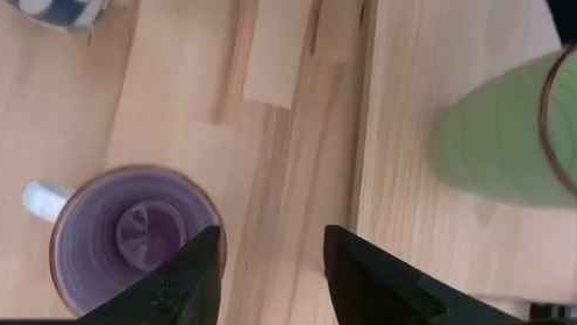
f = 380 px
### Tap the white handle on its side farthest from the green mug. Does it scoot left or right as the camera sees it?
Right.

### If the green mug were pushed directly toward the centre of the photo, which way would it move in the image, right or left?
Left.

### From the wrist camera's view, on which side of the gripper, left or right, could another object sit without sharing the white handle's side?
Right.

